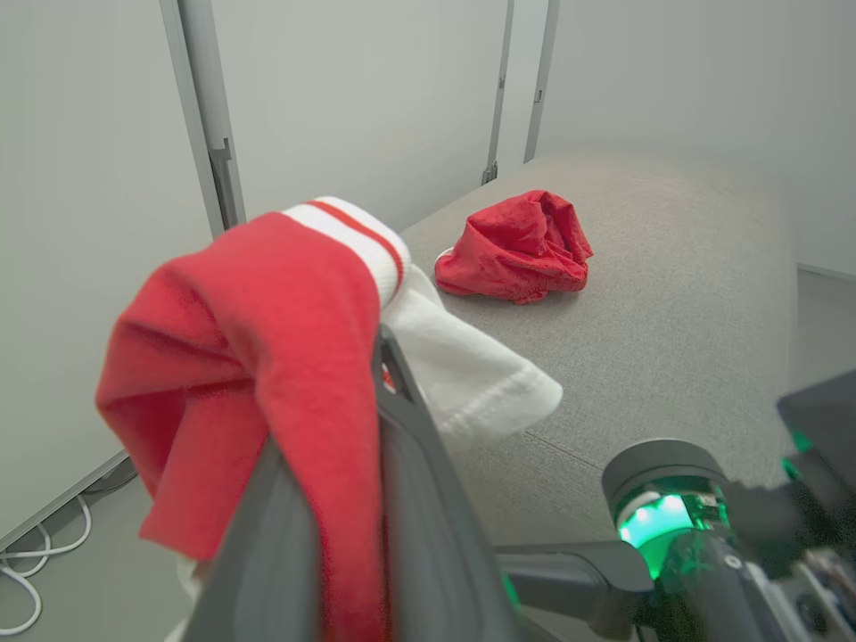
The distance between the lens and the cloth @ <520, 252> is 18 inches.
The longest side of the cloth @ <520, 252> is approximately 7 inches.
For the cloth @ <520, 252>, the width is 4 inches.
